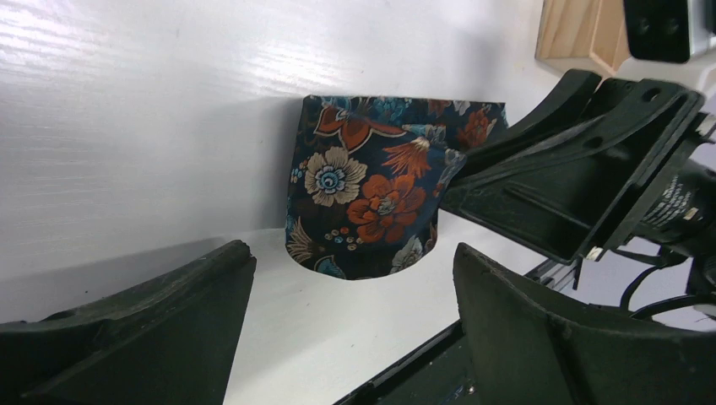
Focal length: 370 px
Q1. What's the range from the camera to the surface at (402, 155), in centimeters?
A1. 13.6 centimeters

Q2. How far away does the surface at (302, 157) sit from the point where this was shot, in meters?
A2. 0.142 meters

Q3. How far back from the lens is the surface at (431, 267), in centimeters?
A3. 29.5 centimeters

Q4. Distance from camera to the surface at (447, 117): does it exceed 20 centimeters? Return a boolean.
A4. True

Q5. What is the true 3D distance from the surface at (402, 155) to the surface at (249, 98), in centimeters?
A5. 6.8 centimeters

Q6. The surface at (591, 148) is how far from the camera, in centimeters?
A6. 17.8 centimeters

